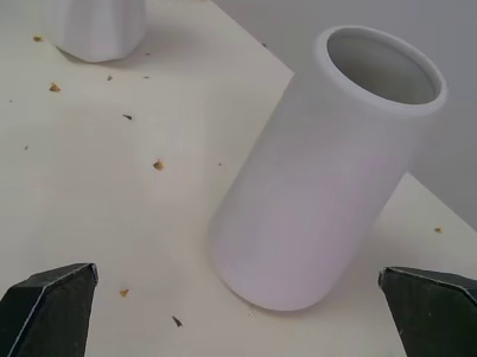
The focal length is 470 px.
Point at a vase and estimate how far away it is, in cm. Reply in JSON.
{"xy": [354, 116], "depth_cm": 17.8}
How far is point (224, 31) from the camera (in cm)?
43.6
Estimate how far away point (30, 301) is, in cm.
7.4
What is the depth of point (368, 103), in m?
0.174
